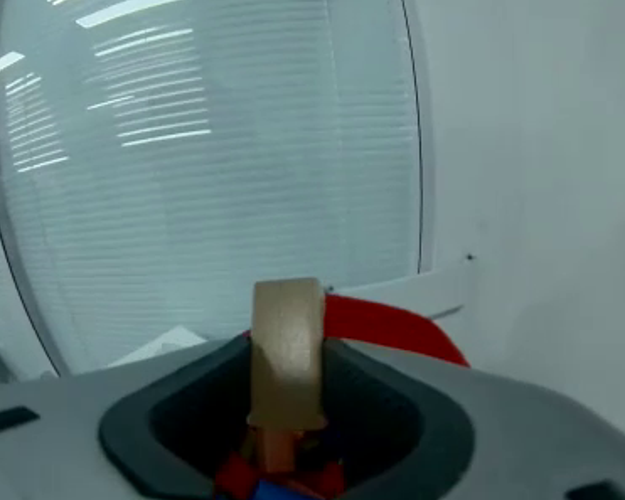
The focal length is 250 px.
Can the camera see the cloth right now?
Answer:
no
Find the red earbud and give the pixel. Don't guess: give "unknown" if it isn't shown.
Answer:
unknown
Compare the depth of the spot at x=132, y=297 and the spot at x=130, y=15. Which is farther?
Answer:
the spot at x=132, y=297
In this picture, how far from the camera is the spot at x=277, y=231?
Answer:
about 50 cm
